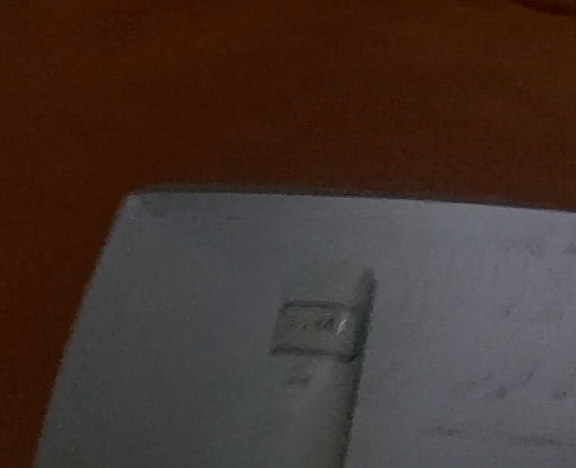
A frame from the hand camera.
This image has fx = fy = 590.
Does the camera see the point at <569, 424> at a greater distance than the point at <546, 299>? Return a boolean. False
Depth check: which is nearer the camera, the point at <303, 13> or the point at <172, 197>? The point at <172, 197>.
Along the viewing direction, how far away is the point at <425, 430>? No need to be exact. Approximately 255 millimetres.
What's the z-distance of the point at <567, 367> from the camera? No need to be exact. Approximately 248 millimetres.
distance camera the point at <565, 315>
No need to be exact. Approximately 263 millimetres.
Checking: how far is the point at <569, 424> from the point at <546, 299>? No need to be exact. Approximately 65 millimetres.
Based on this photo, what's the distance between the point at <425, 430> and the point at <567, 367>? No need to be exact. Approximately 74 millimetres.
